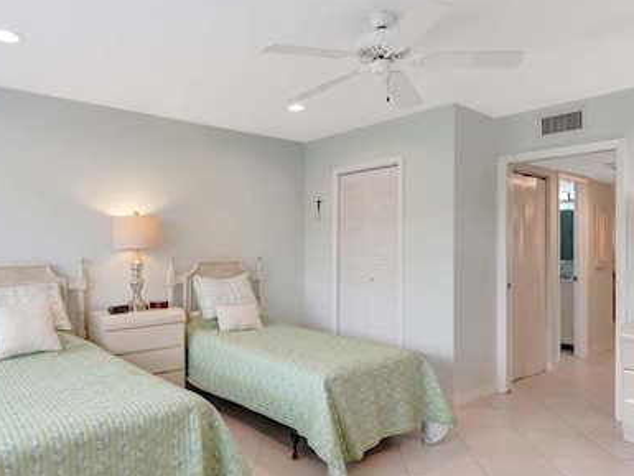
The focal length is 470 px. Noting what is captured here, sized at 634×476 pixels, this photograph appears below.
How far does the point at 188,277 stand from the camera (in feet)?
13.4

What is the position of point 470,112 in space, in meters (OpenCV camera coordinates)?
(1.20, -0.99, 3.96)

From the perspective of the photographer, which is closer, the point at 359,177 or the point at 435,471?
the point at 435,471

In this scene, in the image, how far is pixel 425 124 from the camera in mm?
3972

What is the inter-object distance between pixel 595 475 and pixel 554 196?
2.93 meters

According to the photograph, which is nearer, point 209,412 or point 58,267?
point 209,412

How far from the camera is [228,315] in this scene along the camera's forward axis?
12.4 ft

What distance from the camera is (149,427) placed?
1.89 metres

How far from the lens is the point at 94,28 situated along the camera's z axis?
2.35 m

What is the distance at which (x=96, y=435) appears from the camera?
1.75 metres

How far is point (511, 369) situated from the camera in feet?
14.4

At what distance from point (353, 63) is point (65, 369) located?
245 centimetres

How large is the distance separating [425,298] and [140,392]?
249 cm

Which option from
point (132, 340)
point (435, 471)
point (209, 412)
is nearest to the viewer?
point (209, 412)

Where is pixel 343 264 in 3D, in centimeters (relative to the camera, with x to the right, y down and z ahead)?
(23, 26, 466)

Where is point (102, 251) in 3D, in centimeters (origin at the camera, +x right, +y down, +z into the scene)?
(-172, 11, 361)

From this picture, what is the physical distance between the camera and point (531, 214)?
476 cm

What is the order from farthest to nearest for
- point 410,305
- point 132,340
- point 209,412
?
point 410,305 → point 132,340 → point 209,412

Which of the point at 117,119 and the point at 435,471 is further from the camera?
the point at 117,119

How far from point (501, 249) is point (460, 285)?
2.11 ft

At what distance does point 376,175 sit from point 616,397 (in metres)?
2.47

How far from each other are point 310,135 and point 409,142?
43.3 inches

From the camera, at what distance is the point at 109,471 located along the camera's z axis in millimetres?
1774
